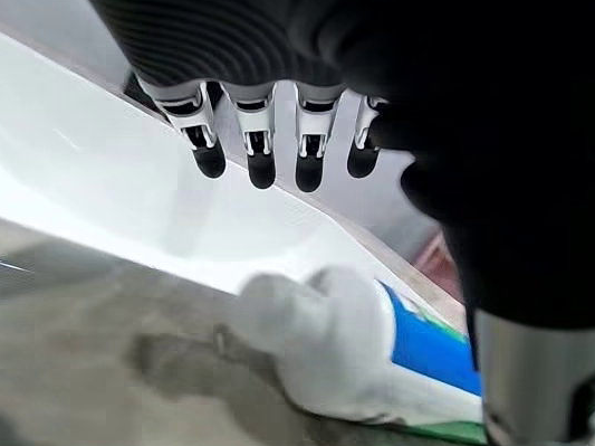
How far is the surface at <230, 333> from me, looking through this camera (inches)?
~5.3 inches
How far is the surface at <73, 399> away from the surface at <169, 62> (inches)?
~3.2 inches
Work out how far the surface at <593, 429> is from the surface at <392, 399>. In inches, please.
~2.3 inches
